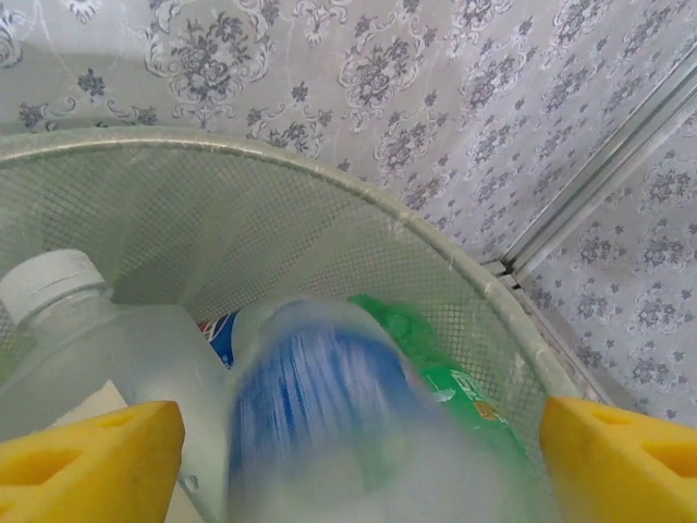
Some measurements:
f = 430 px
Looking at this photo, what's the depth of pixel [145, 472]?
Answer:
7.9cm
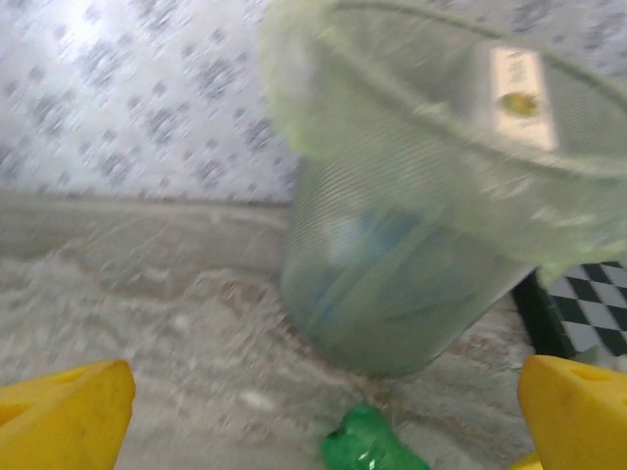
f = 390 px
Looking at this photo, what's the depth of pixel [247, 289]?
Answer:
43.5cm
